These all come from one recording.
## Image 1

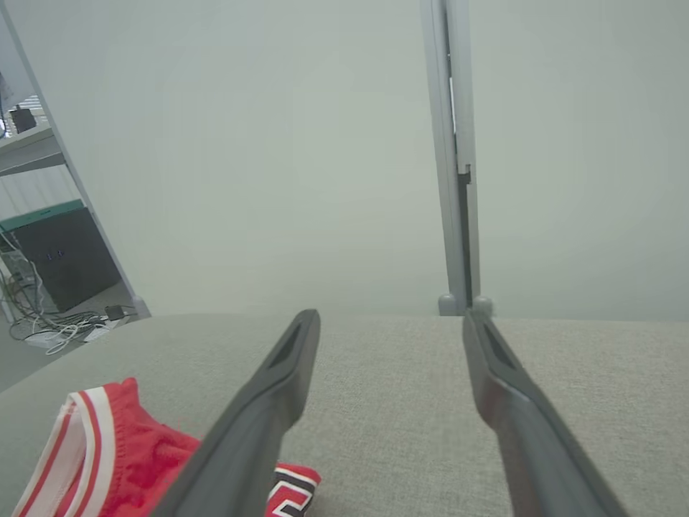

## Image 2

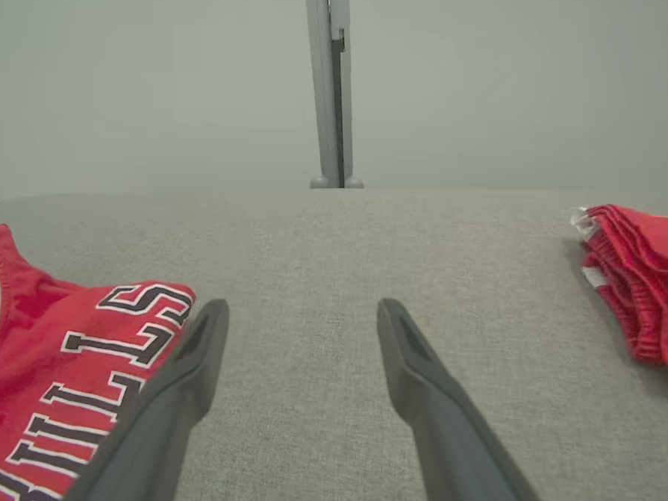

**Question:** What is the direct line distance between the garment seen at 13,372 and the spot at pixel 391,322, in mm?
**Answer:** 231 millimetres

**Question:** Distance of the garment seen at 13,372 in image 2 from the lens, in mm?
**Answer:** 191 millimetres

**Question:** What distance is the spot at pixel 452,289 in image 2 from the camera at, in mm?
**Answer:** 284 millimetres

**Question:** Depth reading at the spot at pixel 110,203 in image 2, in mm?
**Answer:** 480 millimetres

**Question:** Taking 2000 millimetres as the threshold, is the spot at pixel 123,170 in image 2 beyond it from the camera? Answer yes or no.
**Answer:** no

